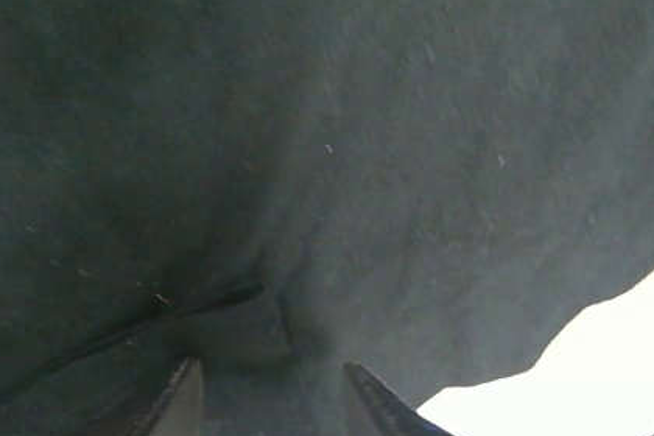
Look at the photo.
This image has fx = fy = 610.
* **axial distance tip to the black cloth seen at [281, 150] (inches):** 0.6
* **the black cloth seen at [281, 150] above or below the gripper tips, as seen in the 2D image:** above
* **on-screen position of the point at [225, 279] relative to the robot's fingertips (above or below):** above
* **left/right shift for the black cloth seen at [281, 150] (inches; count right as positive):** +0.1
